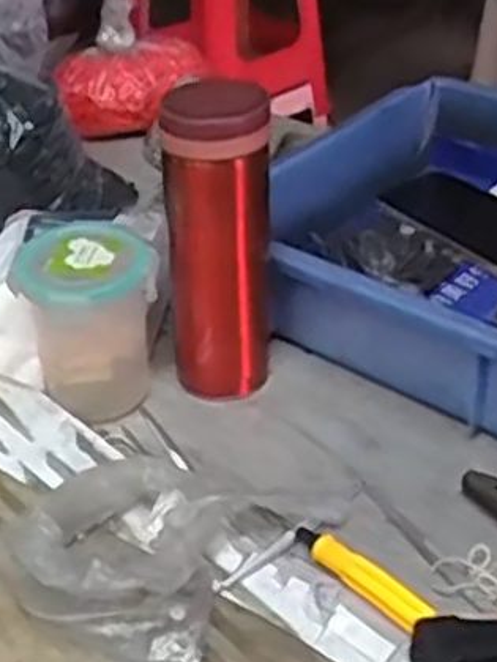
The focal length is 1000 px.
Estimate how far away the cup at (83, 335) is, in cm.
60.9
